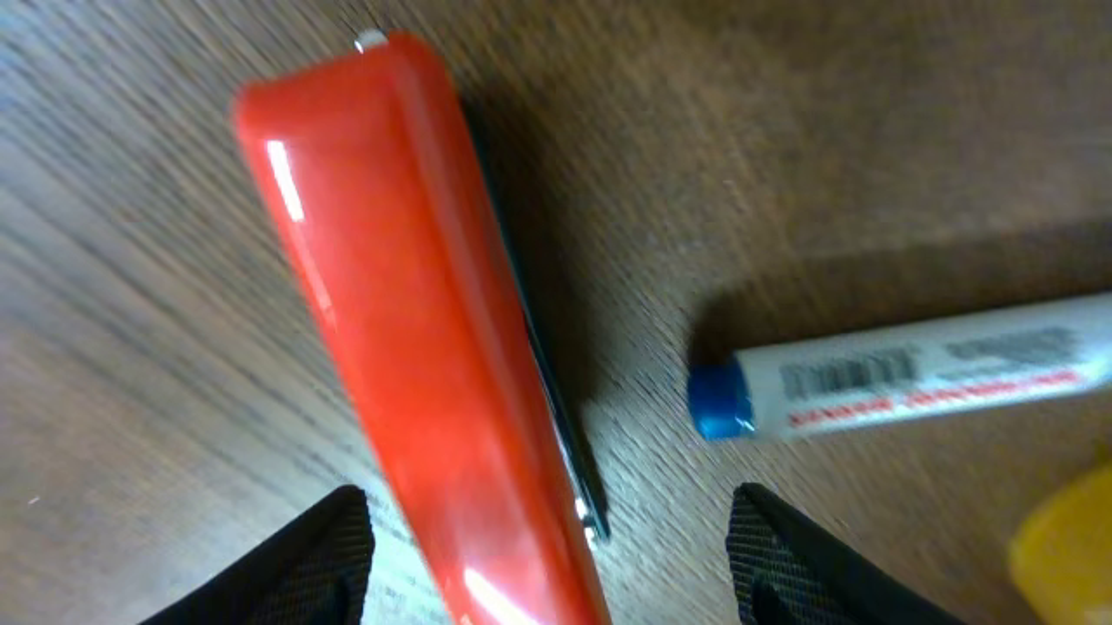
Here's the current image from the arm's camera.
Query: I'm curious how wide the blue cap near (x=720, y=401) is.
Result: 1.0 cm.
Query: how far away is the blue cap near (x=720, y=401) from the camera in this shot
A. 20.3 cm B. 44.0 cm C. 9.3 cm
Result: C
